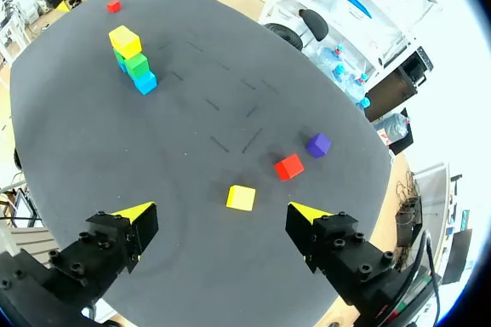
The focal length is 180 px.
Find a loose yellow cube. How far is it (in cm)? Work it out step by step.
Position in the image: (241, 197)
Edges: (238, 210), (243, 185)
Apparent size = √((243 - 238)² + (210 - 185)²) = 25 px
Real size ≈ 3.3 cm
Depth = focal length · real size / apparent size = 180 · 3.3 / 25 = 23.8 cm
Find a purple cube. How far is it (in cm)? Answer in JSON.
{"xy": [318, 145], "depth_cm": 28.2}
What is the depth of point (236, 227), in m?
0.24
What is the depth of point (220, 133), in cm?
28.8
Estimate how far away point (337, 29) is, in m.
0.93
